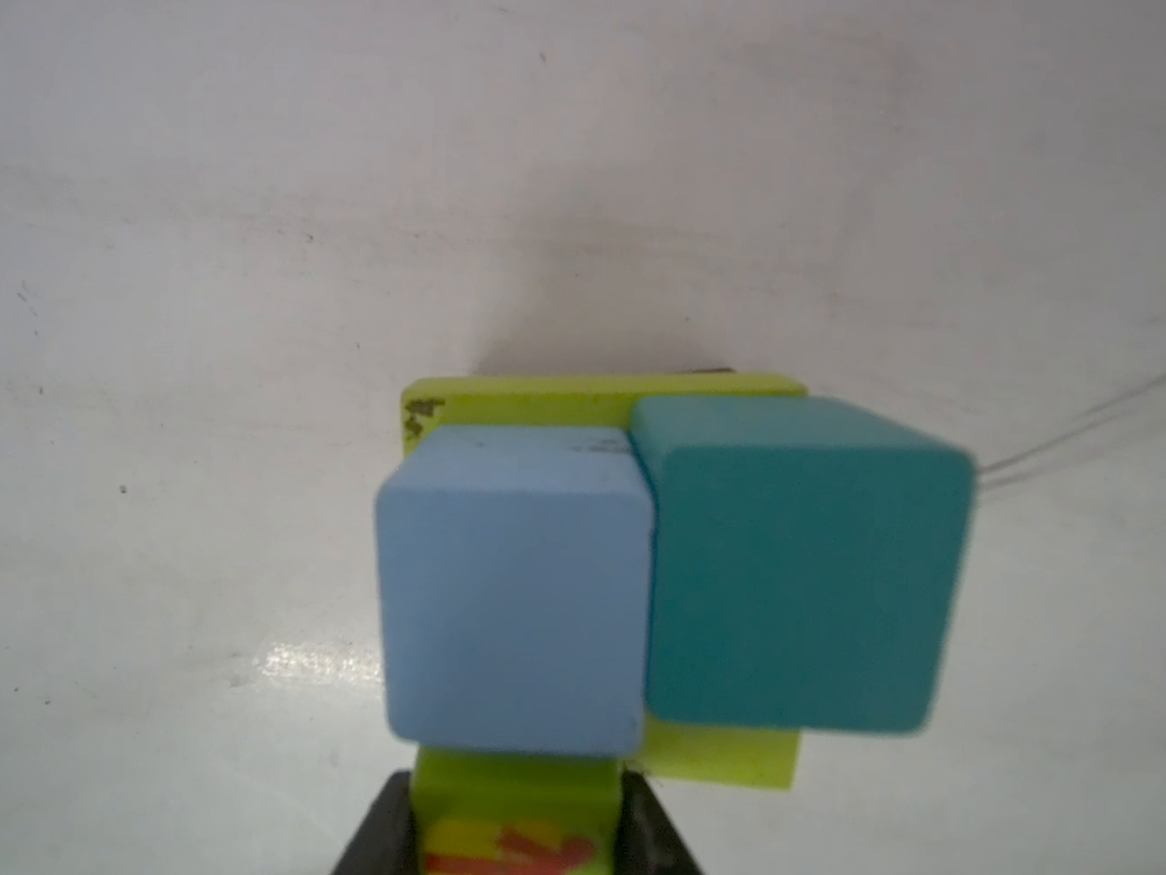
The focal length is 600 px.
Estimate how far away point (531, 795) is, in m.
0.08
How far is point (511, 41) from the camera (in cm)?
11.7
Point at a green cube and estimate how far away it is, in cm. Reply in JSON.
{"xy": [814, 504], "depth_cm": 5.9}
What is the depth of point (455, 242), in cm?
12.7
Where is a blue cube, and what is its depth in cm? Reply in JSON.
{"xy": [516, 516], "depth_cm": 6.2}
